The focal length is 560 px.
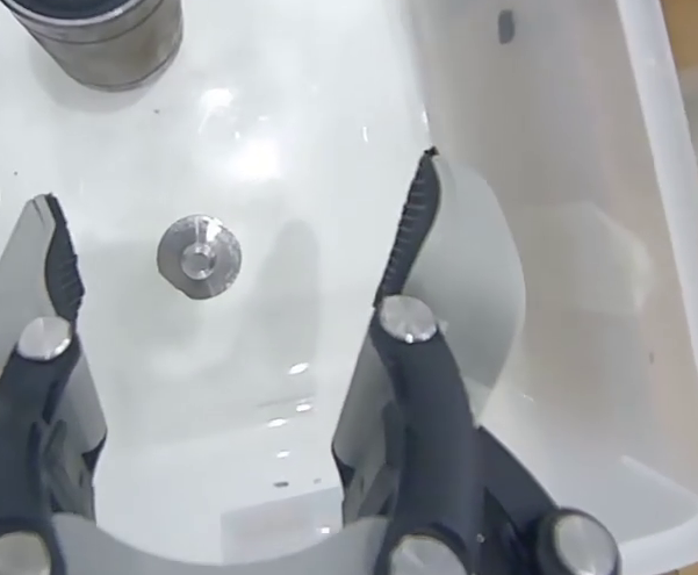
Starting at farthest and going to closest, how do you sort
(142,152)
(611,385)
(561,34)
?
(142,152) > (611,385) > (561,34)

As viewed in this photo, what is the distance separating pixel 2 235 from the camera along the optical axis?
18.4cm

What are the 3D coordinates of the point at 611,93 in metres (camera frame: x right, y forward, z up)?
(0.062, 0.137, 0.046)

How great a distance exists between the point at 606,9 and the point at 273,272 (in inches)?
5.28

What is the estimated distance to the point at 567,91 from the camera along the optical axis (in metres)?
0.15

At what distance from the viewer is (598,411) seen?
18.1 cm

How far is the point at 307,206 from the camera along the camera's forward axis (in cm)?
21.1

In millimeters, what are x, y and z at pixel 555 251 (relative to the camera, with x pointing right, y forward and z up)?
(60, 177, 11)

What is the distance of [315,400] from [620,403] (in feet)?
0.33

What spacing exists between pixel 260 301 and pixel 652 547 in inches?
5.22

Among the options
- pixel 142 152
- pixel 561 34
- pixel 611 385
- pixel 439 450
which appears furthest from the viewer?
pixel 142 152

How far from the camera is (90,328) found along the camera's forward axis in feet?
0.64

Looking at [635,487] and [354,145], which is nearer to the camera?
[635,487]

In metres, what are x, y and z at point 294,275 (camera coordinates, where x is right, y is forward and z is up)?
(-0.022, 0.213, 0.004)

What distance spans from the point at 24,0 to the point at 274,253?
0.12 m

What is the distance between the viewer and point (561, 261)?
17.7 centimetres

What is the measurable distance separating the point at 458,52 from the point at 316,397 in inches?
5.37

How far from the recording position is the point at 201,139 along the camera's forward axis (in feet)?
0.65

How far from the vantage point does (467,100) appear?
197mm

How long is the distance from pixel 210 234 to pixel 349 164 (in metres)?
0.07

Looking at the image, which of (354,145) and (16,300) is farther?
(354,145)

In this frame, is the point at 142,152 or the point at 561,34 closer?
the point at 561,34

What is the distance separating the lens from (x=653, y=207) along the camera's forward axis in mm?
137
